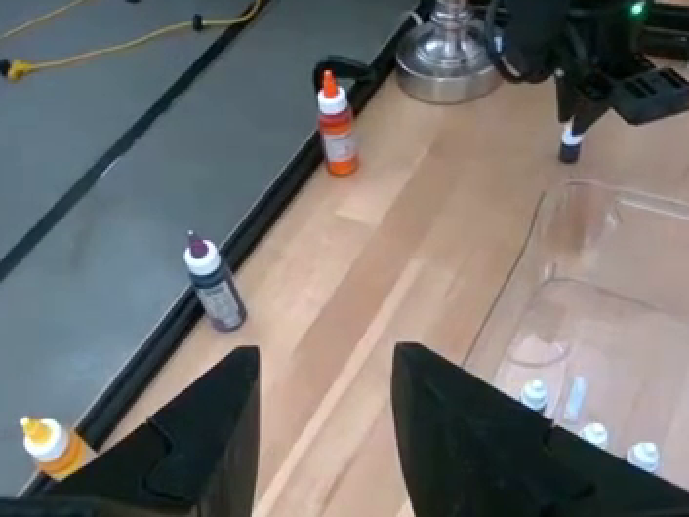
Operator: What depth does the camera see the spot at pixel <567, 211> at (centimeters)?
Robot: The depth is 61.1 cm.
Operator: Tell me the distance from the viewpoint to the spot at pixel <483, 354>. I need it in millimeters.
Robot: About 536 mm from the camera.
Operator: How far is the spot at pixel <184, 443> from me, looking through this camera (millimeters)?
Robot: The depth is 69 mm.
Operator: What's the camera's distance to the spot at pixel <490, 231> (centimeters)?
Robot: Roughly 61.7 cm.
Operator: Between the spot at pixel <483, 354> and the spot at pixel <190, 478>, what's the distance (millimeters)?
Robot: Estimated: 493 mm.
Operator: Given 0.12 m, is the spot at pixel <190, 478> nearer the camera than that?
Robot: Yes
